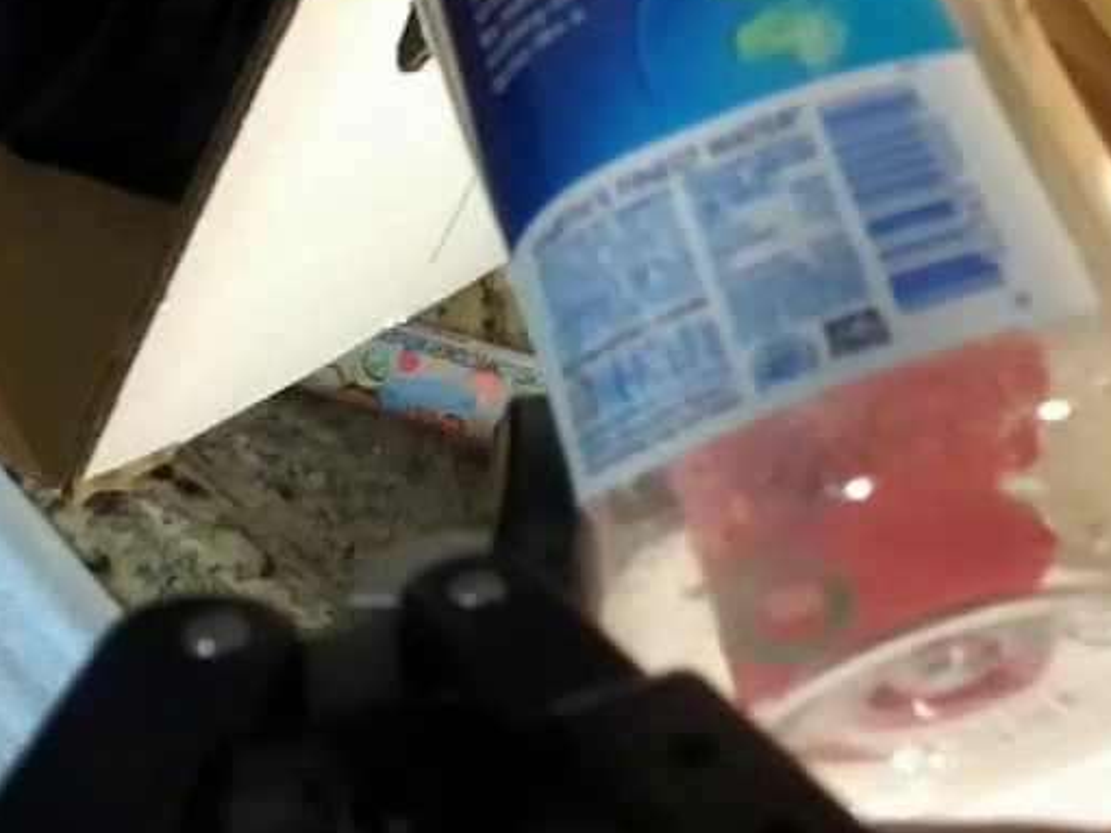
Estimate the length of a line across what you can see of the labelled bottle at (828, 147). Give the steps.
True size ≈ 5.8 cm
Endpoints: (524, 303), (1041, 39)
Apparent size = √((1041 - 524)² + (303 - 39)²) = 581 px
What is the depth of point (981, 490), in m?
0.136
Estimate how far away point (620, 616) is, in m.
0.141
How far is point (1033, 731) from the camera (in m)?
0.151
